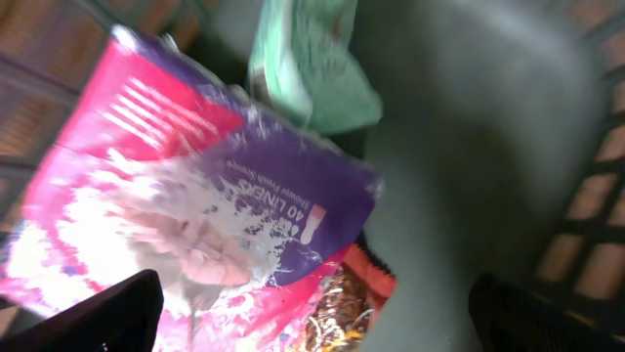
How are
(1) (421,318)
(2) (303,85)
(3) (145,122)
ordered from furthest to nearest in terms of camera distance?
(1) (421,318) > (2) (303,85) > (3) (145,122)

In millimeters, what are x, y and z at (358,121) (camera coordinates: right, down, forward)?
(24, -30, 171)

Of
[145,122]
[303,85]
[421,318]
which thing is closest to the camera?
[145,122]

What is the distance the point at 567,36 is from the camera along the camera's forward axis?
0.604 ft

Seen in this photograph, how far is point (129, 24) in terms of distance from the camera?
0.137 m

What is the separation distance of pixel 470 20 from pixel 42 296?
0.269 metres

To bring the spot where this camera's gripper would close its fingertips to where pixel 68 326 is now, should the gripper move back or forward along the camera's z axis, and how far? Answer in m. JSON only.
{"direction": "back", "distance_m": 0.033}

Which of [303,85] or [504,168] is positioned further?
[504,168]

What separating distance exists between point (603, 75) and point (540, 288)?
0.418 ft

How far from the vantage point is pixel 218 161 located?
0.130m

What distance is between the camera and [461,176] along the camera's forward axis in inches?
7.63

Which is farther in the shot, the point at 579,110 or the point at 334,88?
the point at 579,110

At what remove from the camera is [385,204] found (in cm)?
19.3

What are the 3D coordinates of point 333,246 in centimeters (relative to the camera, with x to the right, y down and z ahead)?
(0.8, 3.0, 13.8)

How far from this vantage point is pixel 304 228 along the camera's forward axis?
0.136 m

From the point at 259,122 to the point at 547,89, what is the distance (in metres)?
0.181

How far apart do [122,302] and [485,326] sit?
95 mm

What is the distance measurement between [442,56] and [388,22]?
1.62 inches

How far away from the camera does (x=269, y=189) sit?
0.436 feet

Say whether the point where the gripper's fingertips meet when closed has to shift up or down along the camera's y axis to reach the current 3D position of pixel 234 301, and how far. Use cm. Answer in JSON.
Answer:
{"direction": "down", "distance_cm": 1.8}

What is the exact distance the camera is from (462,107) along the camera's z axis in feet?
0.648

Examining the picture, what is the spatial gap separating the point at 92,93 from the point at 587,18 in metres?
0.248

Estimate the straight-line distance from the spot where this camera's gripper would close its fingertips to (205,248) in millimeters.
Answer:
55

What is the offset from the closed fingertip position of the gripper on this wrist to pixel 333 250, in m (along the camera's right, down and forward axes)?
(0.009, -0.002, 0.043)

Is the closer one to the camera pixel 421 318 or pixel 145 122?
pixel 145 122

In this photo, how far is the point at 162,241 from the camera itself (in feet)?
0.416

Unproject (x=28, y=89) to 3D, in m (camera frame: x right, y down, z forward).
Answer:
(-0.104, -0.032, 0.114)
